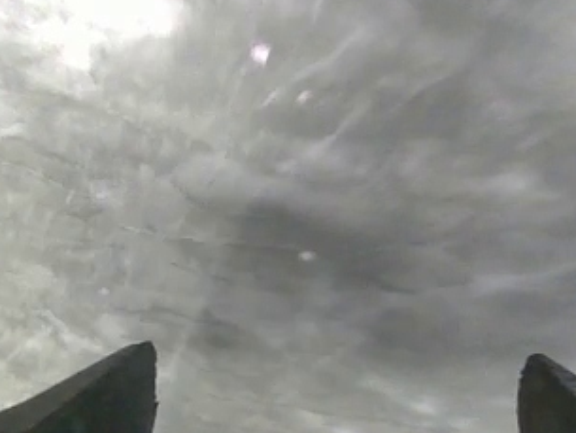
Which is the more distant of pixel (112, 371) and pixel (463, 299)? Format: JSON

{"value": "pixel (463, 299)"}

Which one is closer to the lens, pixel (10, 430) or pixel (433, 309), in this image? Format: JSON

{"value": "pixel (10, 430)"}

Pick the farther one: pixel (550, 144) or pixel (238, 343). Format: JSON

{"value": "pixel (238, 343)"}

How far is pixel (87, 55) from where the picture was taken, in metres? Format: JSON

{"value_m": 0.145}

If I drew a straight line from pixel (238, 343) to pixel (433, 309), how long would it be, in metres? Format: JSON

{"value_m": 0.046}

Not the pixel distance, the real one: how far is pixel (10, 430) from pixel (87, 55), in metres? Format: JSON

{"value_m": 0.073}

